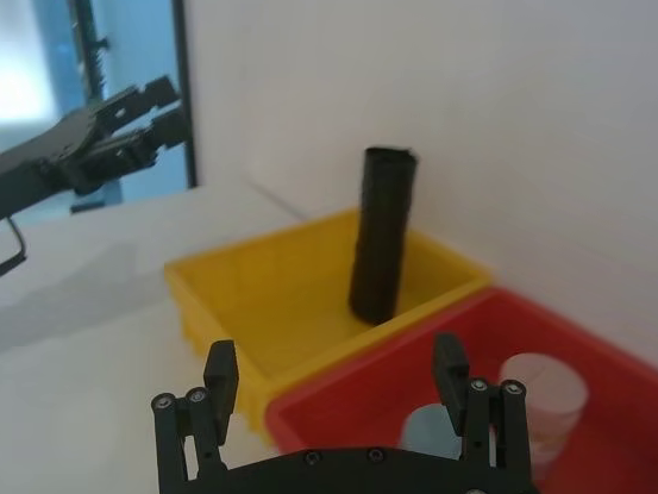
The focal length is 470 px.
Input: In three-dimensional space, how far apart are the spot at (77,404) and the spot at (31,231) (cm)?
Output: roughly 33.2 cm
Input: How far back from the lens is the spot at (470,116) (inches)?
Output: roughly 15.9 in
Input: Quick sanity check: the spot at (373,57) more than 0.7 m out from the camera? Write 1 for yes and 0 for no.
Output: 0
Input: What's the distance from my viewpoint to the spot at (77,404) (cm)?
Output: roughly 35.5 cm
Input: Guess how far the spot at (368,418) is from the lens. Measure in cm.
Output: roughly 33.8 cm
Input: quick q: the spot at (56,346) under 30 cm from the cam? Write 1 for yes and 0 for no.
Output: 0
